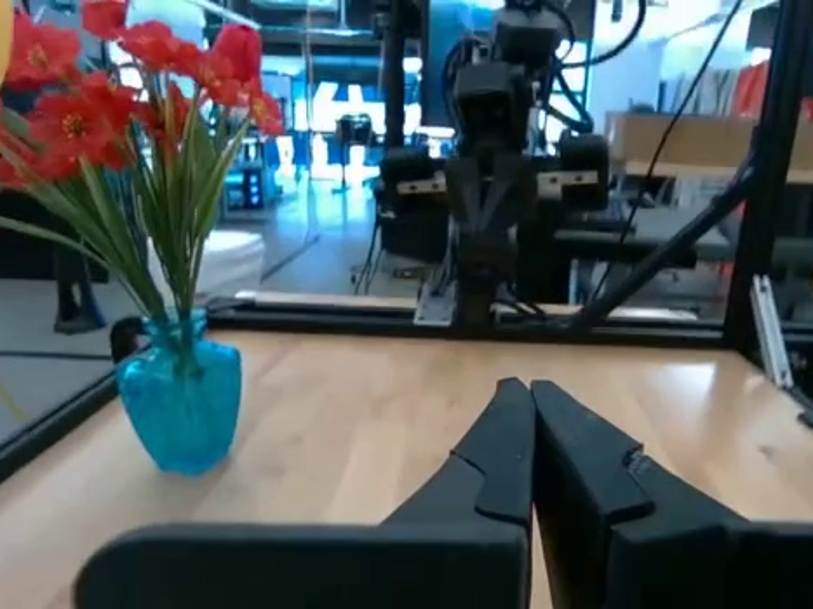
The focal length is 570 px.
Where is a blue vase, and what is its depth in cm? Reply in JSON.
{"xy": [181, 376], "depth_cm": 42.8}
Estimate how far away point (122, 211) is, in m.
0.387
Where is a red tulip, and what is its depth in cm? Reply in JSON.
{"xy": [235, 46], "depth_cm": 36.3}
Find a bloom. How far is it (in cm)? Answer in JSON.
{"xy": [46, 44], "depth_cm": 30.7}
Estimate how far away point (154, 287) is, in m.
0.417
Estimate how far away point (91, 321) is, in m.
3.016
